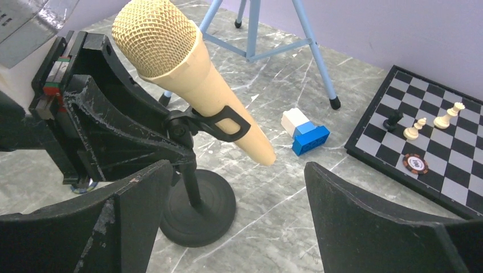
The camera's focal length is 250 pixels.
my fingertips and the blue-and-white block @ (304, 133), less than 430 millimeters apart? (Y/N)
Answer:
Y.
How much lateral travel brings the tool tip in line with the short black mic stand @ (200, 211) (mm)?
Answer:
59 millimeters to the left.
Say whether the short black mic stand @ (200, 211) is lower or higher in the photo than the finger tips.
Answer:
Lower.
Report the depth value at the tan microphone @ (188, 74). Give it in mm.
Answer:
155 millimeters.
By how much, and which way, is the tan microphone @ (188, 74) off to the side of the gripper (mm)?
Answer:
30 millimeters to the left.
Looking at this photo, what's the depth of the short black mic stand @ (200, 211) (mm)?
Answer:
350 millimeters.
